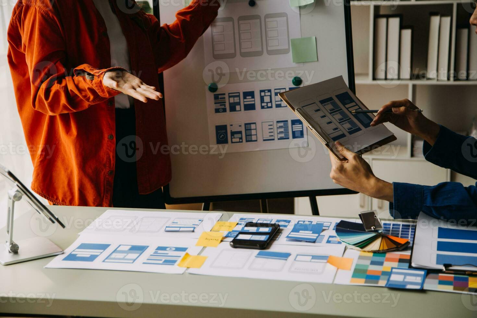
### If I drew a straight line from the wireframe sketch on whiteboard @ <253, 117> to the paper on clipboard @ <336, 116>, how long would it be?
~39.1 cm

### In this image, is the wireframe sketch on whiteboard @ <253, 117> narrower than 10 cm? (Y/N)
N

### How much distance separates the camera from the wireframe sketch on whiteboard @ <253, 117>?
It's about 198.8 cm away.

